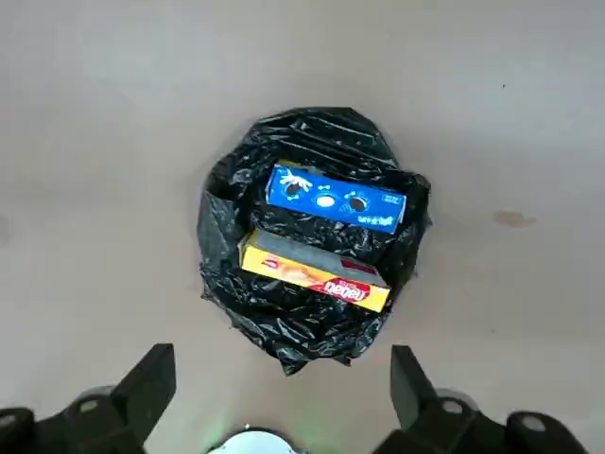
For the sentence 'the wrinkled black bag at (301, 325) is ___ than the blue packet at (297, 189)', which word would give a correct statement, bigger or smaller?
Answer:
Bigger.
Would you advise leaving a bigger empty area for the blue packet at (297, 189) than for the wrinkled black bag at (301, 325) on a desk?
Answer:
No.
